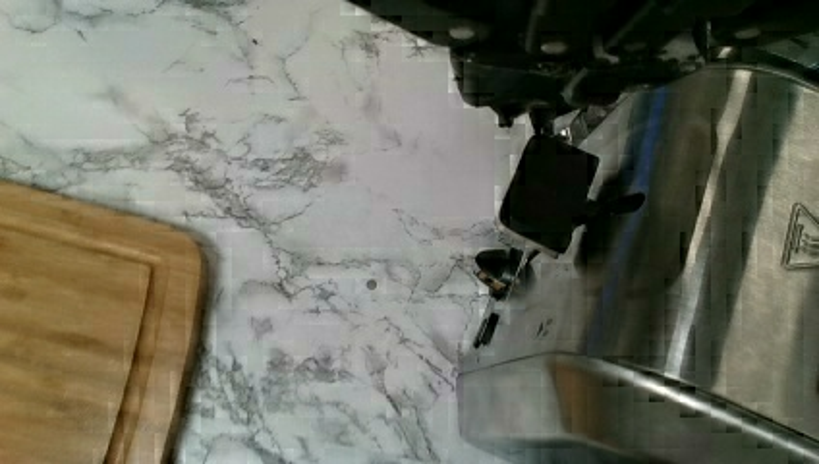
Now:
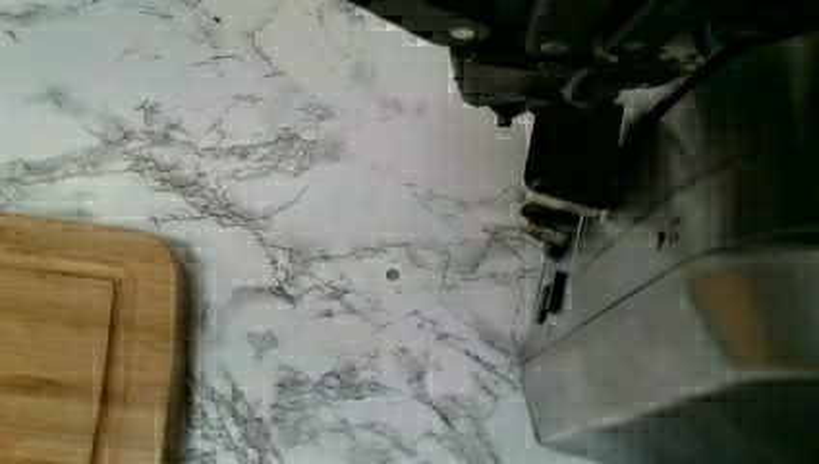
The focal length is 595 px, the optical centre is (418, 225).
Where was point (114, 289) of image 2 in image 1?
[151, 272]
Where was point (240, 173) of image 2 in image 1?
[260, 182]
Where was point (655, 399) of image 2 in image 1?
[521, 433]
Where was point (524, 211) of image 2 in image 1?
[479, 257]
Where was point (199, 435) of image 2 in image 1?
[203, 395]
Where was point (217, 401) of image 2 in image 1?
[220, 369]
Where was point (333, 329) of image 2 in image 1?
[318, 323]
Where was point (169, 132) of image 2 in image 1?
[205, 139]
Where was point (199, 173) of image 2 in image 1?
[227, 178]
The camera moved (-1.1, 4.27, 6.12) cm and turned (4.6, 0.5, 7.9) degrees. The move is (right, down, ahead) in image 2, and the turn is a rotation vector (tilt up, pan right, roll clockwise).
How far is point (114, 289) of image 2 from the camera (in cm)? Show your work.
Same point in image 1: (151, 272)
Lens distortion: small
Corrected for the turn = (151, 272) rotated by (-4.6, -0.5, -7.9) degrees = (154, 358)
Disparity in y = 358 − 289 = 69 px
Pixels from centre = 358 − 225 = 133 px
Depth = (focal length × move down − pixels from centre × move ahead) ÷ disparity = (595 × 4.27 − 133 × 6.12) ÷ 69 = (2540.65 − 813.96) ÷ 69 = 1726.69 ÷ 69 = 25.0 cm
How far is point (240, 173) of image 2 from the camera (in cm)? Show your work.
Same point in image 1: (260, 182)
Lens distortion: small
Corrected for the turn = (260, 182) rotated by (-4.6, -0.5, -7.9) degrees = (253, 252)
Disparity in y = 252 − 173 = 79 px
Pixels from centre = 252 − 225 = 27 px
Depth = (focal length × move down − pixels from centre × move ahead) ÷ disparity = (595 × 4.27 − 27 × 6.12) ÷ 79 = (2540.65 − 165.24) ÷ 79 = 2375.41 ÷ 79 = 30.1 cm
